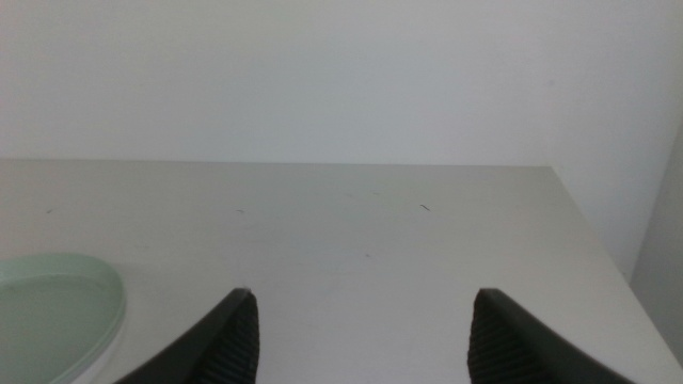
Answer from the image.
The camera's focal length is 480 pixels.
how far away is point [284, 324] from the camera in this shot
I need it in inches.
About 15.1 in
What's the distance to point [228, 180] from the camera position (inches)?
About 25.1 in
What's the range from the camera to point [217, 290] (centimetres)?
About 42.9 cm
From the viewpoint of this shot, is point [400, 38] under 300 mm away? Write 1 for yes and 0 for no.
0
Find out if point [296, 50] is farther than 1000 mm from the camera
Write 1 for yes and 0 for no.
0
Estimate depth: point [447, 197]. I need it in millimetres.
About 574 mm
